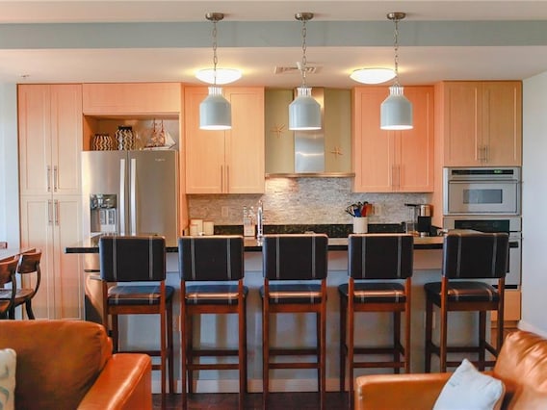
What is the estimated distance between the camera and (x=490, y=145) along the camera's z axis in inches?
189

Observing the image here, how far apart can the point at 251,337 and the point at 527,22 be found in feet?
9.34

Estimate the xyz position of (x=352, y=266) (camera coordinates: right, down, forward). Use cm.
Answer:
(45, 34, 284)

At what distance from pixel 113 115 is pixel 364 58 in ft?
7.92

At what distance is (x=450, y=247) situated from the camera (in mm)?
2859

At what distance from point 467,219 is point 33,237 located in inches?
162

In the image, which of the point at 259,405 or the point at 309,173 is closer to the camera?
the point at 259,405

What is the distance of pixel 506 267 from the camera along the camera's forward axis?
2.90 metres

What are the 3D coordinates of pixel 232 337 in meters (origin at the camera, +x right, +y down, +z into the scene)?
(-0.27, 0.86, 3.28)

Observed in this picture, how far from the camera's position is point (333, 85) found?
497 cm

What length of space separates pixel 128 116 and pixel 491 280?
355 cm

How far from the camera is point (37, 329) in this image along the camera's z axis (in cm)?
191

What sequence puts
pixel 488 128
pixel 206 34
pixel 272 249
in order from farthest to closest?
pixel 488 128 → pixel 206 34 → pixel 272 249

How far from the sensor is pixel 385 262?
9.32 ft

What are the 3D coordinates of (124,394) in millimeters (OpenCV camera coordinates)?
(-533, 677, 1800)

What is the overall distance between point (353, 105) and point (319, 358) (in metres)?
2.85

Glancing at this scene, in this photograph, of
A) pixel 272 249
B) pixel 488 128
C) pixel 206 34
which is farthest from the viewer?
pixel 488 128

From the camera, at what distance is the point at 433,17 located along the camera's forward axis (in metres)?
3.40

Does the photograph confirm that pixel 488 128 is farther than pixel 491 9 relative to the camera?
Yes

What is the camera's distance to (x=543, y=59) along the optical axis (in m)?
3.91

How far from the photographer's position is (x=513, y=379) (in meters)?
1.75

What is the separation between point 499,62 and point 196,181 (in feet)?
9.39

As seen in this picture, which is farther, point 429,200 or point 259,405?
point 429,200
